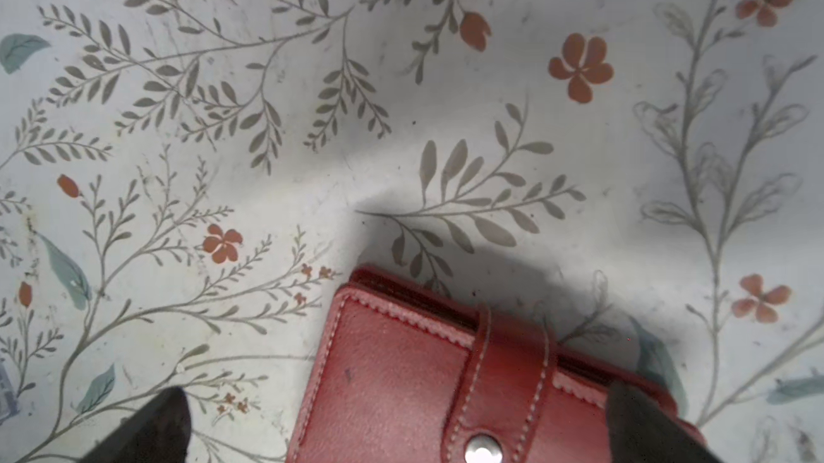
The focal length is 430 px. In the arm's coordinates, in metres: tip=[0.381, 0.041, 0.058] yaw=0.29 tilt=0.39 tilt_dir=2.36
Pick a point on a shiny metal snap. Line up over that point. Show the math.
Shiny metal snap: at (484, 456)
Spot straight below the gripper: (413, 352)
Gap right in the picture ≈ 0.020 m
Gap up in the picture ≈ -0.022 m
Picture right, in the arm's axes = (cos(yaw), sin(yaw)) = (cos(0.29), sin(0.29)) = (0.958, 0.286)
Picture up, in the arm's axes = (-sin(yaw), cos(yaw)) = (-0.286, 0.958)
Move = gap right · picture right + gap up · picture up = 0.020 · (0.958, 0.286) + (-0.022) · (-0.286, 0.958) = (0.025, -0.015) m
Goal = tip + move = (0.381, 0.041) + (0.025, -0.015) = (0.406, 0.026) m
Length of the move = √(0.025² + (-0.015)²) = 0.029 m
Lined up before moving (within 0.02 m)? 0.029 ≥ 0.02, so no
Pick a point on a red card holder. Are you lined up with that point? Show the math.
Red card holder: at (433, 374)
Spot straight below the gripper: (413, 352)
Gap right in the picture ≈ 0.006 m
Gap up in the picture ≈ -0.006 m
Picture right, in the arm's axes = (cos(yaw), sin(yaw)) = (cos(0.29), sin(0.29)) = (0.958, 0.286)
Picture up, in the arm's axes = (-sin(yaw), cos(yaw)) = (-0.286, 0.958)
Move = gap right · picture right + gap up · picture up = 0.006 · (0.958, 0.286) + (-0.006) · (-0.286, 0.958) = (0.007, -0.004) m
Goal = tip + move = (0.381, 0.041) + (0.007, -0.004) = (0.388, 0.037) m
Length of the move = √(0.007² + (-0.004)²) = 0.008 m
Lined up (within 0.02 m)? 0.008 < 0.02, so yes
